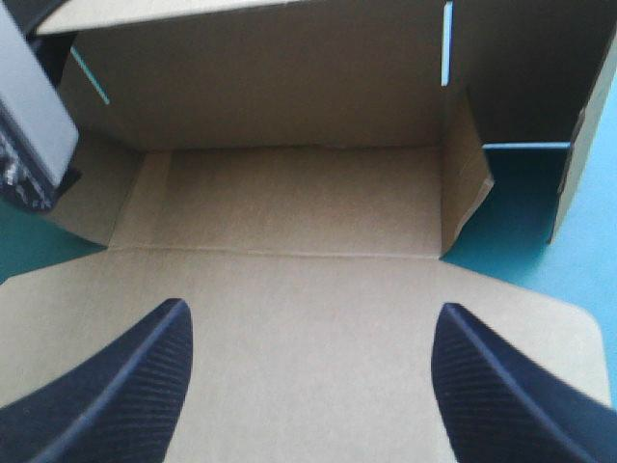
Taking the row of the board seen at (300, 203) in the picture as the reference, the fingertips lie below it.
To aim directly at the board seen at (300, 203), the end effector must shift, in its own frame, down.
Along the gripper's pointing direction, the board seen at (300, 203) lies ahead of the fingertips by 27 centimeters.
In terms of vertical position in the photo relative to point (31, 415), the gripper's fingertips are further up.
